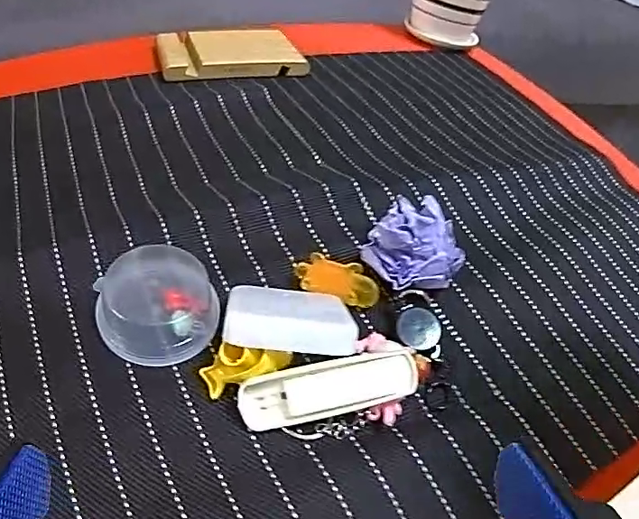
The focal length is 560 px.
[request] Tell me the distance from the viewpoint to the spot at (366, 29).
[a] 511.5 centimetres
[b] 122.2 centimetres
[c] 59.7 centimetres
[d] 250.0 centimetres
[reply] c
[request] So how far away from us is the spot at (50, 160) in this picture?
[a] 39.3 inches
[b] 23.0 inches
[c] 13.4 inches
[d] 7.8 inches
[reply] c
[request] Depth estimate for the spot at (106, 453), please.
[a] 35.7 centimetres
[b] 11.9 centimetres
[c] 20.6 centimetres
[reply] c
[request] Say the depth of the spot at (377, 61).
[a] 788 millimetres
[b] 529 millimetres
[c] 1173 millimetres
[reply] b
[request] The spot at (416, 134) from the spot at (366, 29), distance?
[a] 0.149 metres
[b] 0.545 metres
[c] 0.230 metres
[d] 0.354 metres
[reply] c
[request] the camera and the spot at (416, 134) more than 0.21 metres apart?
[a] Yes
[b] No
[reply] a
